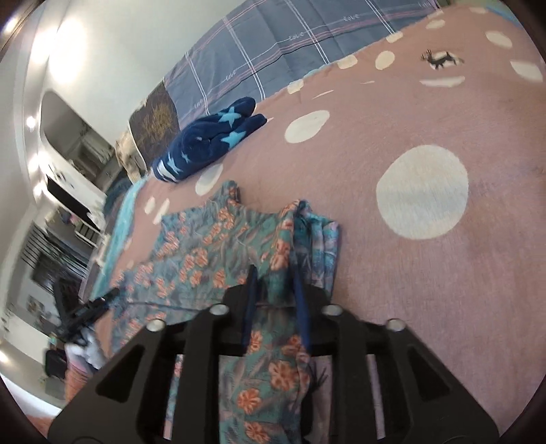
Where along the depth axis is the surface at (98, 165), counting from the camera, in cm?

Roughly 284.5 cm.

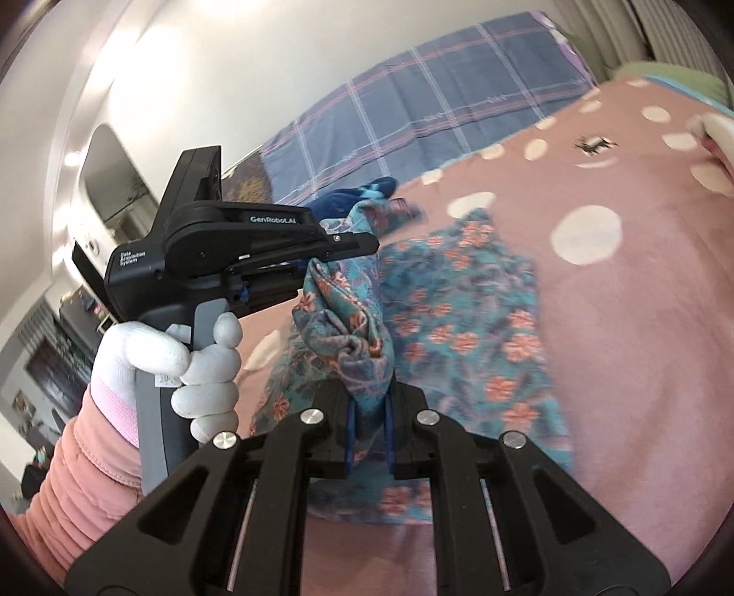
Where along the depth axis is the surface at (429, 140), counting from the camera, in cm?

Roughly 84.4 cm.

